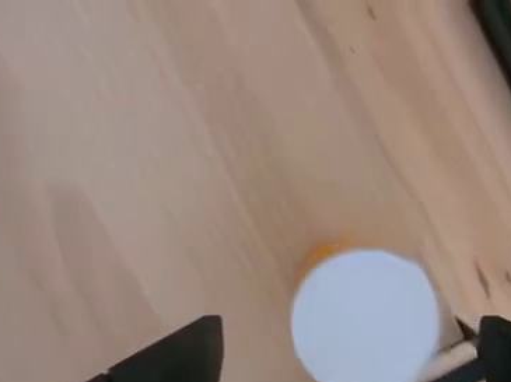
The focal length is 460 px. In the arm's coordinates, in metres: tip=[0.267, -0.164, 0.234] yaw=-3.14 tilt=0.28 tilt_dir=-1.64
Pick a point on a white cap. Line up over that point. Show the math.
White cap: pixel (367, 321)
Going straight down, the gripper lands at: (345, 307)
Gap right in the image ~ 0.007 m
Gap up in the image ~ -0.004 m
Image right, in the arm's axes = (cos(yaw), sin(yaw)) = (cos(-3.14), sin(-3.14)) = (-1.000, -0.002)
Image up, in the arm's axes = (-sin(yaw), cos(yaw)) = (0.002, -1.000)
Move = gap right * image right + gap up * image up = 0.007 * (-1.000, -0.002) + (-0.004) * (0.002, -1.000) = (-0.007, 0.004) m
Goal = tip + move = (0.267, -0.164) + (-0.007, 0.004) = (0.260, -0.160) m
Length of the move = sqrt((-0.007)**2 + 0.004**2) = 0.008 m
Lined up already (within 0.02 m)? 0.008 < 0.02, so yes
